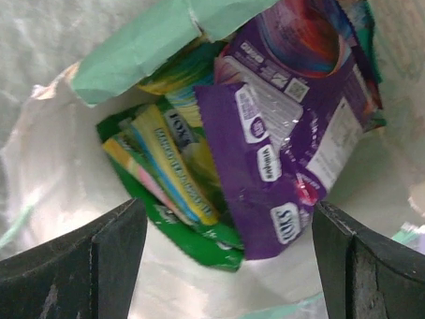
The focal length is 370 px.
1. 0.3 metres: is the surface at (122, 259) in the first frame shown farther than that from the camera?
No
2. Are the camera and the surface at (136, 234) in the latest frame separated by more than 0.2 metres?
No
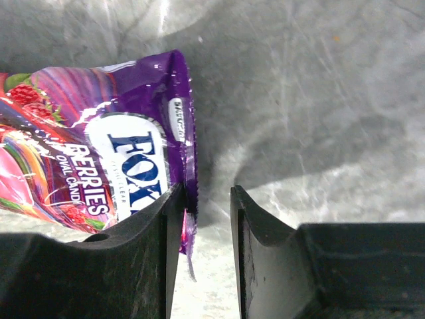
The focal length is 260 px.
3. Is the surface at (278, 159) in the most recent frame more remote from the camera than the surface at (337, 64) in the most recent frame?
Yes
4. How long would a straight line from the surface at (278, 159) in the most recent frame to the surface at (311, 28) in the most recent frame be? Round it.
Approximately 0.06 metres
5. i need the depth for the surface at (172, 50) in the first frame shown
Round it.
Approximately 0.14 metres
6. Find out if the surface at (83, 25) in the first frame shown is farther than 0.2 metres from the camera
Yes
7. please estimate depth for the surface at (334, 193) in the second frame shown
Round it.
Approximately 0.14 metres
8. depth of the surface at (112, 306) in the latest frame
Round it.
Approximately 0.05 metres
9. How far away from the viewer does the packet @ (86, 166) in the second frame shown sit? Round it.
Approximately 0.13 metres
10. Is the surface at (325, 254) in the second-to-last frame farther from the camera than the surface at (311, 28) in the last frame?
Yes
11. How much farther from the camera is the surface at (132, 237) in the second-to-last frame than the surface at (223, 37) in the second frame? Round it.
0.03 metres
